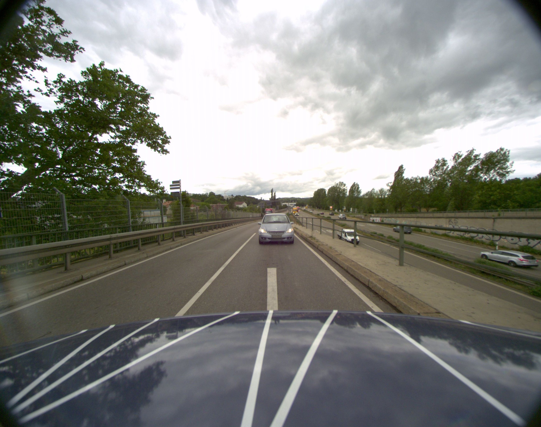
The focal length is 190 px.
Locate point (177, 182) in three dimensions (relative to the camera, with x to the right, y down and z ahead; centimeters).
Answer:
(-598, -211, 1207)

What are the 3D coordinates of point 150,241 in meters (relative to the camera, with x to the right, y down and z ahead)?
(-5.91, 1.28, 9.29)

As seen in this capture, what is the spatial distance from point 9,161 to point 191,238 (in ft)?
26.1

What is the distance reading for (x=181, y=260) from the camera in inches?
276

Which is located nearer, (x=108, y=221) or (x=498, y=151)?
(x=108, y=221)

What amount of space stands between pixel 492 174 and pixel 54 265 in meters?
77.1

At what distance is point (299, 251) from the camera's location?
8424 mm

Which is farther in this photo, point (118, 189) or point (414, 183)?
point (414, 183)

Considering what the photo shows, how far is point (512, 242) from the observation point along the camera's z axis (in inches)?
1073

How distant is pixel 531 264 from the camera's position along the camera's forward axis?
1869 cm

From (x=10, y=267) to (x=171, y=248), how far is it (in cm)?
509

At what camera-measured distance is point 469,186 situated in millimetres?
45132

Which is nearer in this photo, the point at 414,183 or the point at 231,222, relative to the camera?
the point at 231,222

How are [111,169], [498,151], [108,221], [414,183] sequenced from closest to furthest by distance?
[108,221] < [111,169] < [498,151] < [414,183]

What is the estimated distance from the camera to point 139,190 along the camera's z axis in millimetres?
12979

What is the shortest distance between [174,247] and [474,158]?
6950 cm

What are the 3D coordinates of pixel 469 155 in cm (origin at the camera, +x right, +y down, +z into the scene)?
(4780, -1445, 4584)

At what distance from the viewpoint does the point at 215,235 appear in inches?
589

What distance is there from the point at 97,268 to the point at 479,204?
6277cm

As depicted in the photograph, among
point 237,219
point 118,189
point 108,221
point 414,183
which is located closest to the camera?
point 108,221

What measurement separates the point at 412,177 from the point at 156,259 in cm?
7044

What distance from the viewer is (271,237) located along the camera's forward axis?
9.51 meters

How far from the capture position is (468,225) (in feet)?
110
